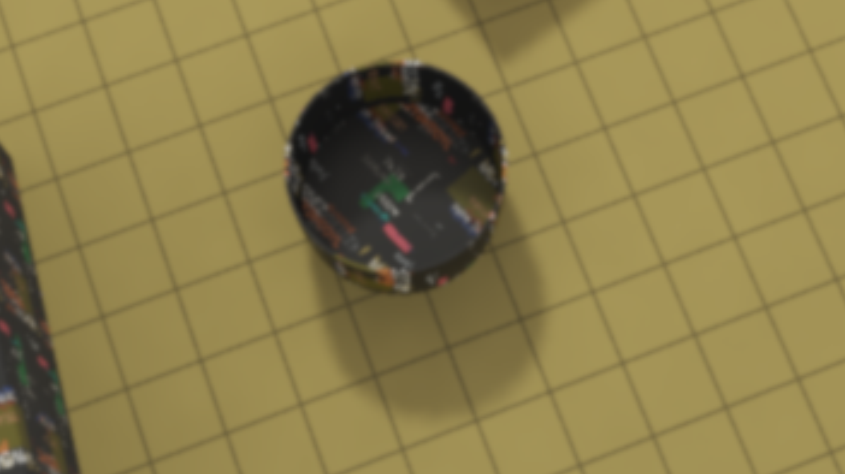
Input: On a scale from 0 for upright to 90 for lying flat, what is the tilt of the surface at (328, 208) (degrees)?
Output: 90°
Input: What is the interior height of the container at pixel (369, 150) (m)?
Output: 0.041 metres
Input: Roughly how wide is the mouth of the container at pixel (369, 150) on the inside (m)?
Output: 0.082 metres
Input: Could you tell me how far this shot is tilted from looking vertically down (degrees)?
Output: 15°
